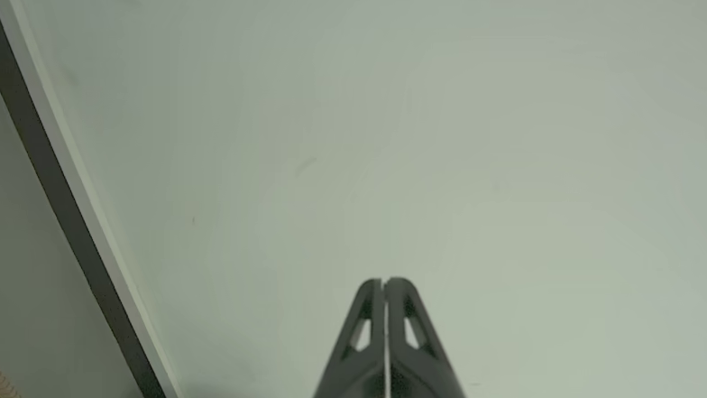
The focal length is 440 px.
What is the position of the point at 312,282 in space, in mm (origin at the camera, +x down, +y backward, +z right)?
(127, -659, -61)

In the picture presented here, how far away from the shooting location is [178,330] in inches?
28.50

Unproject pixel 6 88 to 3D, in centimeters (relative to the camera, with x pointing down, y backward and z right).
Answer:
(-14.0, -58.7, -44.1)

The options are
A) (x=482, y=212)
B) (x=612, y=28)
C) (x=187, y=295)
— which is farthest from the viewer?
(x=187, y=295)

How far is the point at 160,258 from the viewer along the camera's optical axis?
669 mm

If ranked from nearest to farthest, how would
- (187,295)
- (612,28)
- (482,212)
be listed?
1. (612,28)
2. (482,212)
3. (187,295)

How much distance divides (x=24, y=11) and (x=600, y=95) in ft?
2.239

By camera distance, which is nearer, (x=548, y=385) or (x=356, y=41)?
(x=356, y=41)

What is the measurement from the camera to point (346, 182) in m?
0.592

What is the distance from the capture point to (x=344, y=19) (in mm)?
517

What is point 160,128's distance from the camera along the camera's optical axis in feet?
1.932

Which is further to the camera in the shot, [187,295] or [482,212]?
[187,295]

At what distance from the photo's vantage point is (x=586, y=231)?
1.914 ft

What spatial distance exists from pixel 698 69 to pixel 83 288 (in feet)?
2.907

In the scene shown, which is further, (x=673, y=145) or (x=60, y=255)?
(x=60, y=255)

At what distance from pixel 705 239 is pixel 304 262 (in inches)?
22.16

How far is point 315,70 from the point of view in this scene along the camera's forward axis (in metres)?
0.541

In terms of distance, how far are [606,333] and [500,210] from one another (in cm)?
28.1

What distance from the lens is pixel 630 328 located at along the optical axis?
636mm

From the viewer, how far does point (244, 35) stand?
21.05 inches

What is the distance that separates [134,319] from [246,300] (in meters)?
0.191

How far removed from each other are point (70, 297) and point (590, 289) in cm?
77.6

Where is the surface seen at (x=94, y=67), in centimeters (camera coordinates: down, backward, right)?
(-15.9, -56.6, -31.4)
